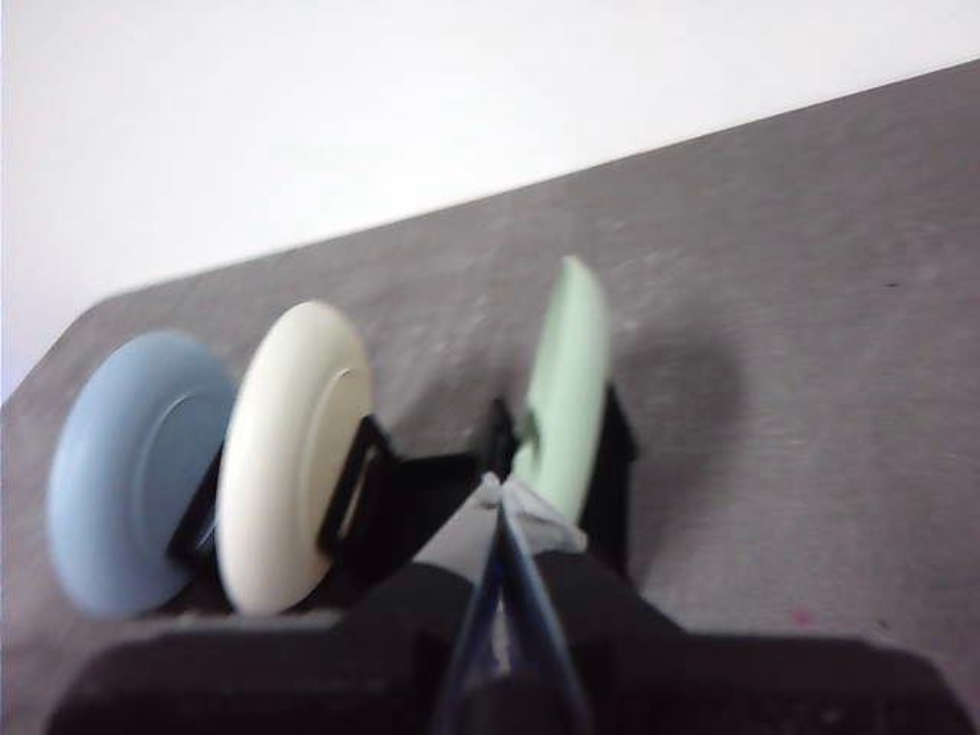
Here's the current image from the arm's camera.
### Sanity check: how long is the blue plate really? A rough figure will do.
approx. 19 cm

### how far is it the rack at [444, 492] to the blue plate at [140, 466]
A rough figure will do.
approx. 20 cm

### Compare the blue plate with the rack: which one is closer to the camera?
the blue plate

